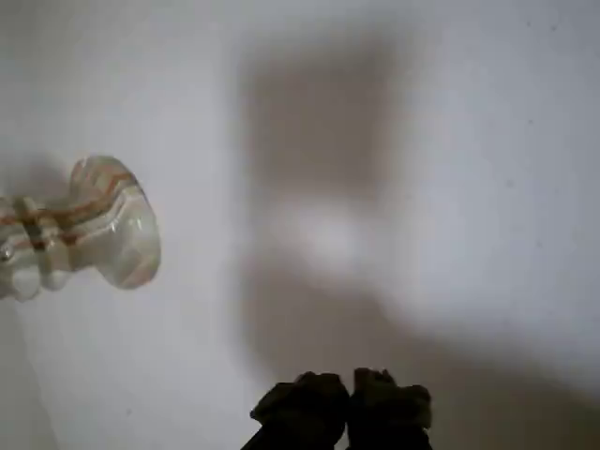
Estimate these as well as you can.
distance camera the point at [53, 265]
10.1 cm
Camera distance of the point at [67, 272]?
10.5 cm
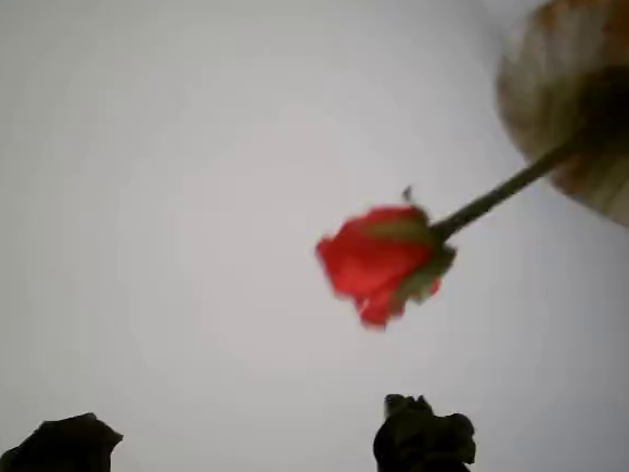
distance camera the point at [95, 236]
28.9 cm
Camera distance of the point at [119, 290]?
29.2 cm
